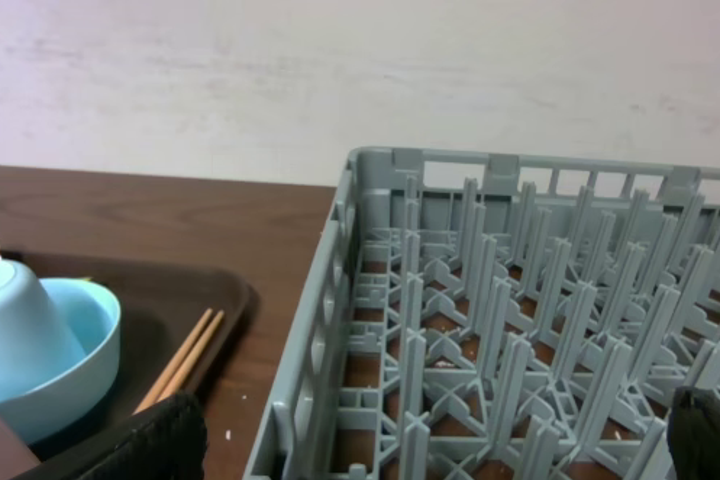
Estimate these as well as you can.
claw tip to the bowl at (39,412) distance (centimetres):
27
claw tip to the grey rack at (567,331) distance (centimetres):
23
claw tip to the tray at (164,292) distance (centimetres):
37
